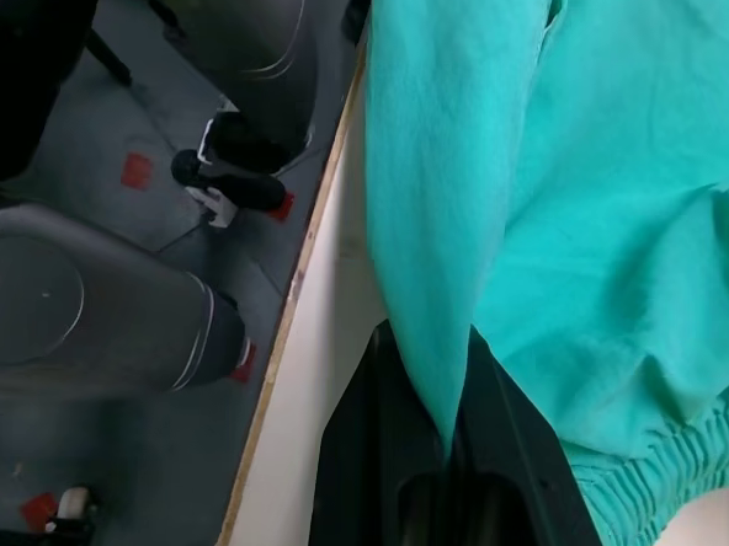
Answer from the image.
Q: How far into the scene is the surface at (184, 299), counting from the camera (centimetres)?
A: 31.0 centimetres
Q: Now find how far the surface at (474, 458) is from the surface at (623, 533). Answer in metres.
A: 0.060 metres
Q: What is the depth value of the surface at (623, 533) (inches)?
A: 3.8 inches
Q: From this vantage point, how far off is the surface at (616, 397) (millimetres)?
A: 99 millimetres
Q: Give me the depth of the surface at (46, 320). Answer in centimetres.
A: 21.5 centimetres
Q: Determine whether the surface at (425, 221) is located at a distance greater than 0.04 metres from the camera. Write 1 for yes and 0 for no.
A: 1
